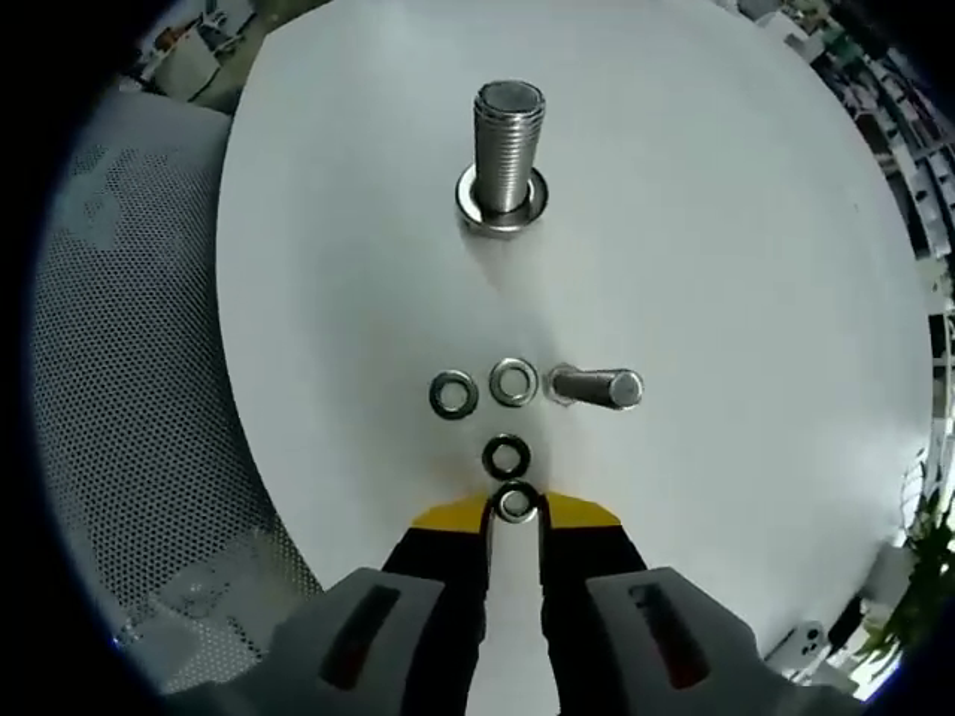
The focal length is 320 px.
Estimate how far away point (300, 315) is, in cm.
12.6
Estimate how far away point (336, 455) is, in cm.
12.3
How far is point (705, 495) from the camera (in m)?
0.130
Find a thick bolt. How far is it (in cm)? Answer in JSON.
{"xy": [509, 105], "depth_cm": 6.4}
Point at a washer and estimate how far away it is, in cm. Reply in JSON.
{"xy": [449, 376], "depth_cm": 12.7}
